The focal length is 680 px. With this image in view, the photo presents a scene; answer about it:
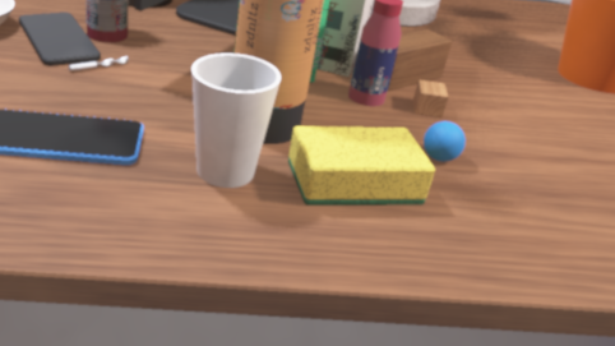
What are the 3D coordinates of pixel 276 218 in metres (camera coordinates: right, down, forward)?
(-0.027, 0.039, 0.577)

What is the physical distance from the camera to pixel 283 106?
0.659 meters

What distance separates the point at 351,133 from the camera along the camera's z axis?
0.641 meters

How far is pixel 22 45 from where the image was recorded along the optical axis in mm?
782

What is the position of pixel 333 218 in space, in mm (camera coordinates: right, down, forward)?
(22, 39, 591)

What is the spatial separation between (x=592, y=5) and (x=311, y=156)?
470mm

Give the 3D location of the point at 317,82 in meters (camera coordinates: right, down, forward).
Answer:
(0.010, -0.107, 0.816)

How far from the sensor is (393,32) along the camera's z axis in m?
0.742

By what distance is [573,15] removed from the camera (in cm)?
90.4

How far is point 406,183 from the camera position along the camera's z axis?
2.006ft

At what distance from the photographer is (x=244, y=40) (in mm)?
634

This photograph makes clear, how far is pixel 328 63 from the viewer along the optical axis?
0.839 metres

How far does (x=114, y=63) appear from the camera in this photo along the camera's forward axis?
77.0 cm
